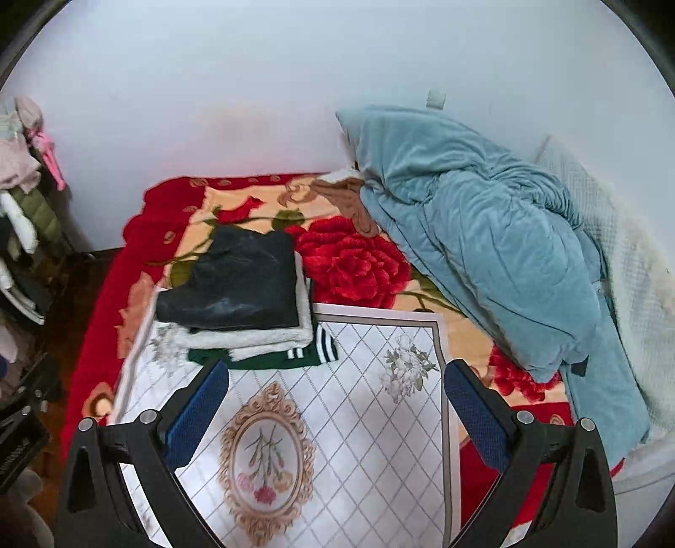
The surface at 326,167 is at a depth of 102.3 centimeters.
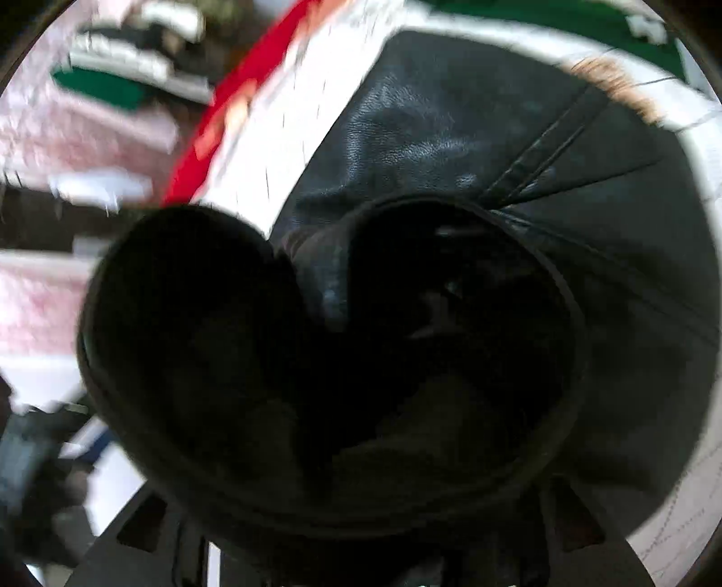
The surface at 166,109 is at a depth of 72.4 centimeters.
